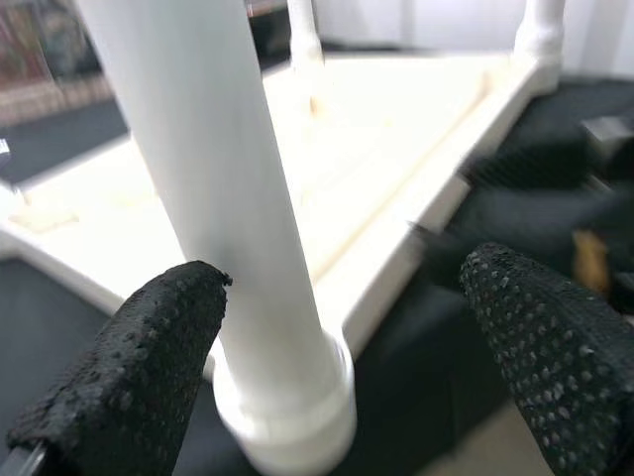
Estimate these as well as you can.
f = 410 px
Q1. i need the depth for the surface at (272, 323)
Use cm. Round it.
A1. Maybe 12 cm.

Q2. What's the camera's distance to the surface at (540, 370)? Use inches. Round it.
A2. Its depth is about 3 in.

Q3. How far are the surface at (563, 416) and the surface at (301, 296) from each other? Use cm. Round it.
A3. My estimate is 7 cm.

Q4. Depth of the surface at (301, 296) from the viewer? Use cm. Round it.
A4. I'd estimate 12 cm.

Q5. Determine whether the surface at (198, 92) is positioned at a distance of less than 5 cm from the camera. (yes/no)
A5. no

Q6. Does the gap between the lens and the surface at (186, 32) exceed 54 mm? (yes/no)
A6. yes

